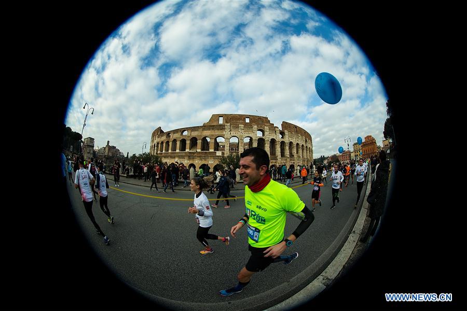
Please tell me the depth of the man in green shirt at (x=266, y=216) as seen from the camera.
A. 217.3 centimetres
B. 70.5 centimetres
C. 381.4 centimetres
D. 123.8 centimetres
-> A.
